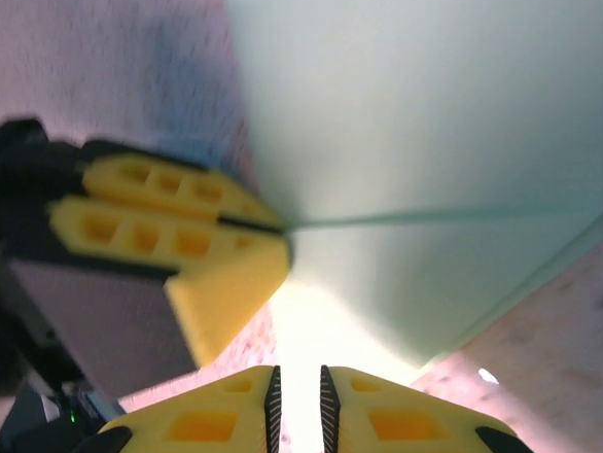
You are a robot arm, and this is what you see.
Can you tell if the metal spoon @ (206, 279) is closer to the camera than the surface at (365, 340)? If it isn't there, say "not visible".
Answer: not visible
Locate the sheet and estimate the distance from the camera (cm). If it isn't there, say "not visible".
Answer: (427, 108), 9.0 cm
